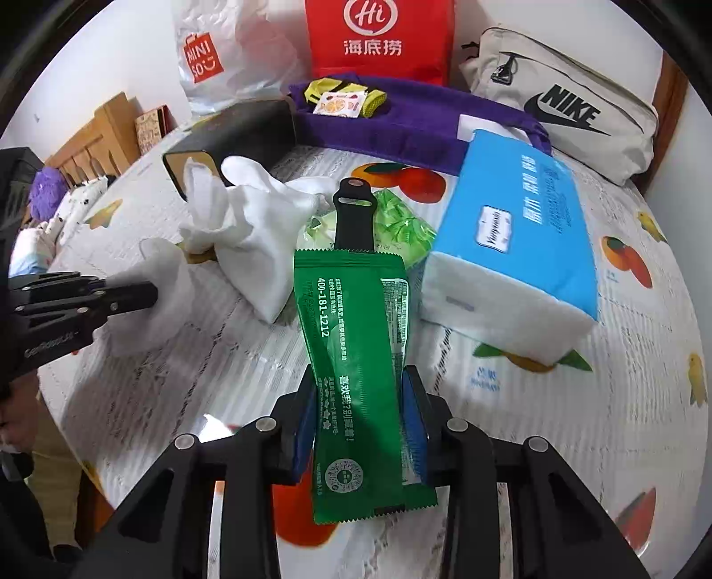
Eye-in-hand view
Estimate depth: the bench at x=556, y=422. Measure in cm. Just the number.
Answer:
11.3
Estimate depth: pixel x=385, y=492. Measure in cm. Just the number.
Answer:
9.0
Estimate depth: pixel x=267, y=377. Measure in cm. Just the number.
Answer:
13.4
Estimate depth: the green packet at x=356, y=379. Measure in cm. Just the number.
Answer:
10.7
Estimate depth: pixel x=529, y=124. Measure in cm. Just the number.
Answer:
24.0
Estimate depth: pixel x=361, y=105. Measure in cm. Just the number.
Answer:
27.3
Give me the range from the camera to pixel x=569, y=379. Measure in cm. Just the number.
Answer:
12.5
